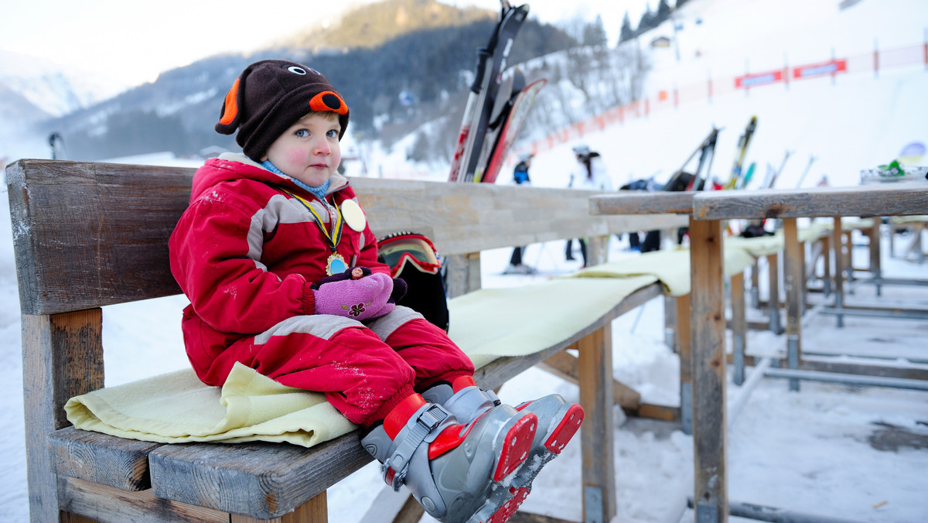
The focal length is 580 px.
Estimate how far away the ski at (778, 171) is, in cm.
505.1
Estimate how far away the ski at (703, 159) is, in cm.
353.1
